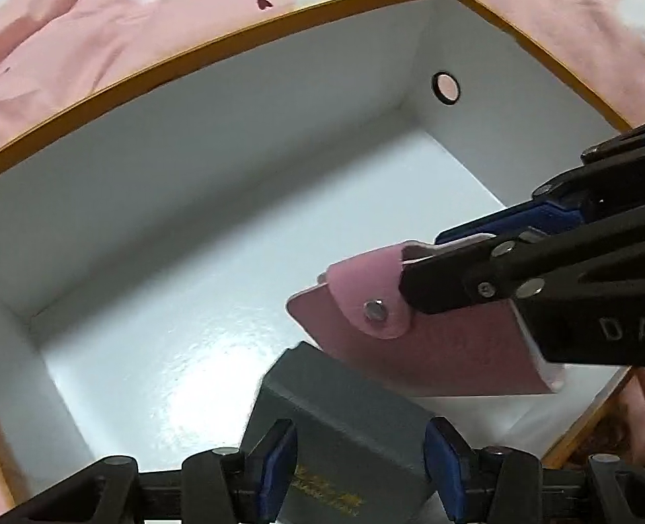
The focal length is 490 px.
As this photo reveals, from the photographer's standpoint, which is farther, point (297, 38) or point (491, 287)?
point (297, 38)

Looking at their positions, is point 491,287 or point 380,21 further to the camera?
point 380,21

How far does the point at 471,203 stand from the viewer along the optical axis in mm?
313

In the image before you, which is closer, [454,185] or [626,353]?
[626,353]

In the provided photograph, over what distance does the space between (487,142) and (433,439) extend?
231mm

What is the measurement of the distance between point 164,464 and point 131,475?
152 mm

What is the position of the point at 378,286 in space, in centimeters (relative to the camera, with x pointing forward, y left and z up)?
(17.6, -2.0, -0.9)

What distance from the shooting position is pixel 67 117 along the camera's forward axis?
0.18 metres

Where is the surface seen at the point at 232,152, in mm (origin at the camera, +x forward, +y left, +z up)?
(267, 50, 61)

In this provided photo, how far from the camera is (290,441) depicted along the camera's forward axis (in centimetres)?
12.6

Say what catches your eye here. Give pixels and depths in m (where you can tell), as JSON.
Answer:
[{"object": "small dark grey box", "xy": [341, 420]}, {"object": "pink snap-button wallet", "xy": [427, 348], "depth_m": 0.175}]

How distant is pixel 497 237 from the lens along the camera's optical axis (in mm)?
134

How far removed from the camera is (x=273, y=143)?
0.28 meters

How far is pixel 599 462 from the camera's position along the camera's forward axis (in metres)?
0.08

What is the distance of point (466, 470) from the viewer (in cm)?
9.8

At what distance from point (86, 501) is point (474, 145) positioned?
299mm

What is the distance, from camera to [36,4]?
42.6cm

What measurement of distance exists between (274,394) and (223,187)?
16.3 centimetres
